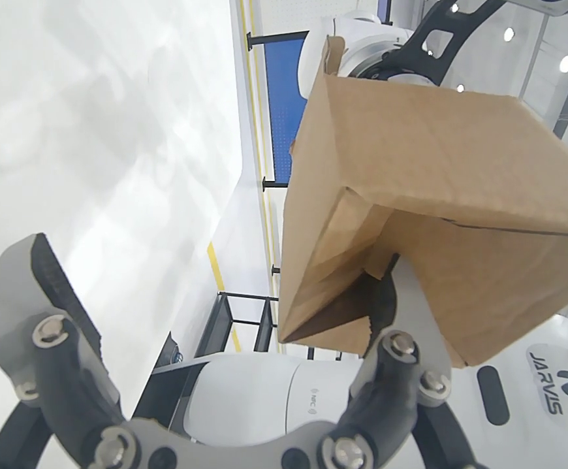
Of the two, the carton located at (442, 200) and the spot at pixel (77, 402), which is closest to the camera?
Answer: spot at pixel (77, 402)
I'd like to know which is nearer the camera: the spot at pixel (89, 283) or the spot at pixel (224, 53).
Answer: spot at pixel (89, 283)
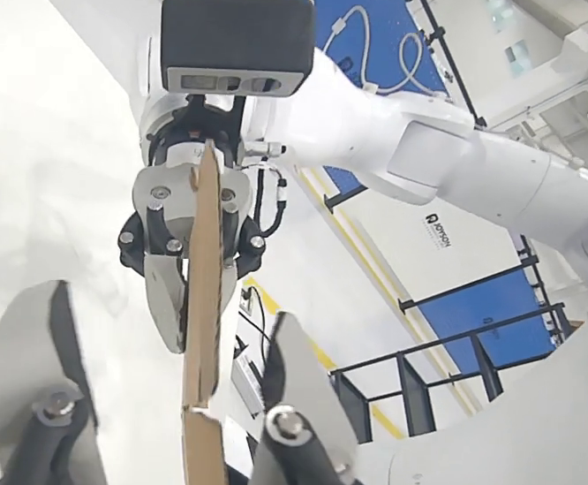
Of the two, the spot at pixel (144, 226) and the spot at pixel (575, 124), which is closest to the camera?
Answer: spot at pixel (144, 226)
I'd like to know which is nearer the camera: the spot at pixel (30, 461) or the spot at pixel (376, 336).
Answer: spot at pixel (30, 461)
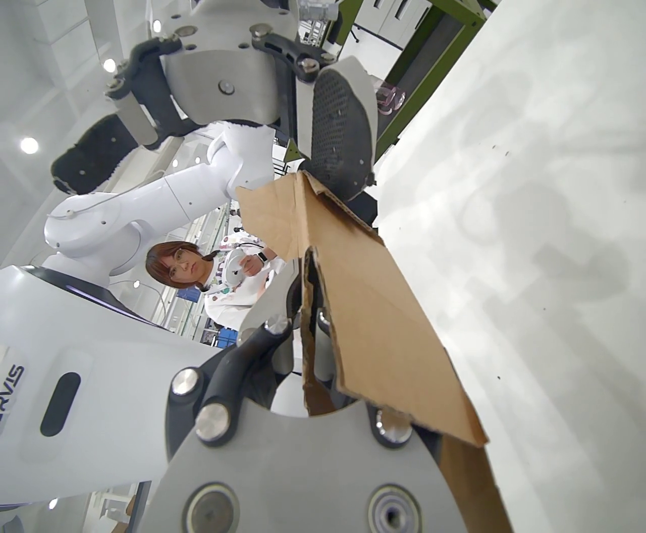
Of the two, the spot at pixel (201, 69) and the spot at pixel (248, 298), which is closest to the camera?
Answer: spot at pixel (201, 69)
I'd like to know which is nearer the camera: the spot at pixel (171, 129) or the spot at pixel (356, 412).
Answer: spot at pixel (356, 412)
